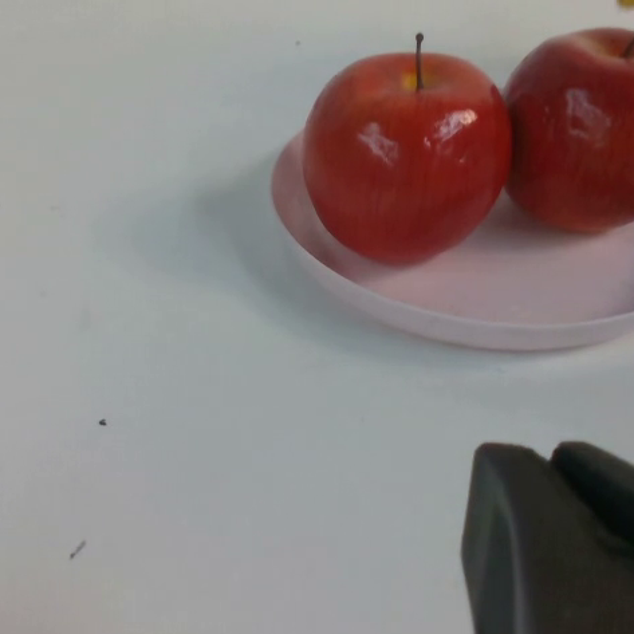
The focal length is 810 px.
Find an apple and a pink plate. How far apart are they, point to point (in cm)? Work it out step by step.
Apple: at (408, 133), depth ≈ 28.8 cm
Pink plate: at (523, 287), depth ≈ 32.7 cm
Offset in the image plane ≈ 7.6 cm
Depth offset = 32.7 − 28.8 = 3.9 cm
Distance = √(offset in the image plane² + depth offset²) = √(7.6² + 3.9²) = 8.5 cm
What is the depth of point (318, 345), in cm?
31.1
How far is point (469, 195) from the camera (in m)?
0.30
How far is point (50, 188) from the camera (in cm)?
40.6
